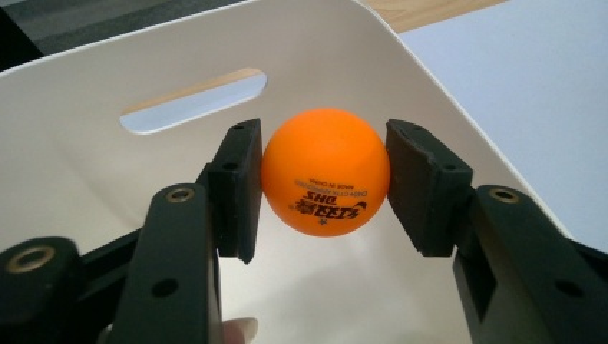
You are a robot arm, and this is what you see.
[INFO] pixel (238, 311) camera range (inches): 8.5
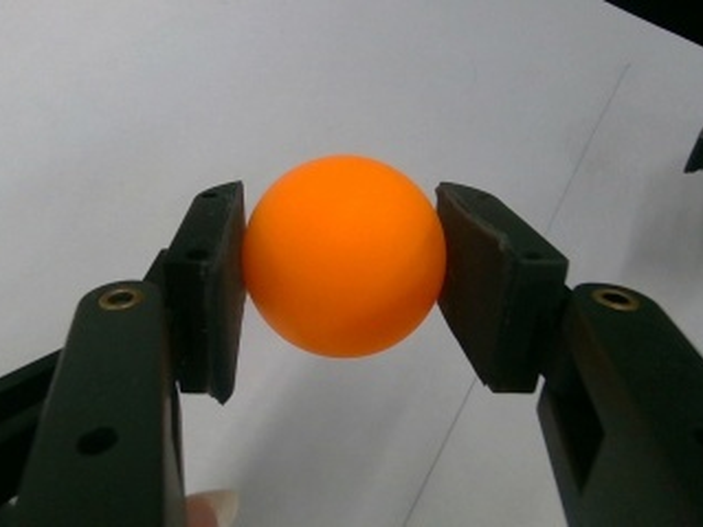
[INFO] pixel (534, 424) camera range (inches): 7.2
